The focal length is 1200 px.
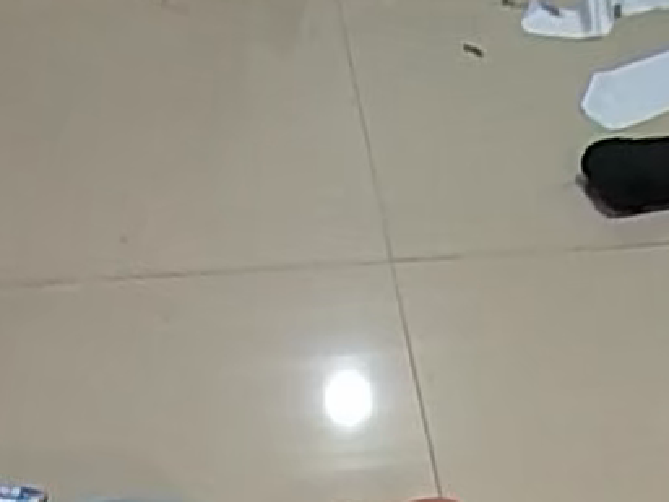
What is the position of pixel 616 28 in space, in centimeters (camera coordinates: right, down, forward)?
(27.3, -21.5, 115.3)

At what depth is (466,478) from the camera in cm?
71.3

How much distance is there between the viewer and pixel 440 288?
0.830 m

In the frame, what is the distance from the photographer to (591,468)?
0.727 metres

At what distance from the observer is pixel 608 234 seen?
886mm

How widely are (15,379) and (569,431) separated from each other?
356mm

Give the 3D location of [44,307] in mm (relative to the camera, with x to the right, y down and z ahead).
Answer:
(-198, 39, 822)

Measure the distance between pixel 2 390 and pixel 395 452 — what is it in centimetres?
25.8

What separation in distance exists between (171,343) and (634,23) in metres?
0.599

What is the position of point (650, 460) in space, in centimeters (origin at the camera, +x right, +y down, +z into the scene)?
(19.1, 12.6, 72.6)

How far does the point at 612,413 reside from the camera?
0.753 m

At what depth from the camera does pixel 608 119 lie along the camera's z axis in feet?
3.347

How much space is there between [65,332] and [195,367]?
3.80 inches

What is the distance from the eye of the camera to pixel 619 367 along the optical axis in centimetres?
77.7

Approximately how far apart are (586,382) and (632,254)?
14.2 centimetres

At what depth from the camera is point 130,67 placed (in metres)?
1.286

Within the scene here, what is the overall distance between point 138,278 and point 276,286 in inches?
4.19

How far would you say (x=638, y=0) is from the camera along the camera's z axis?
115.7cm
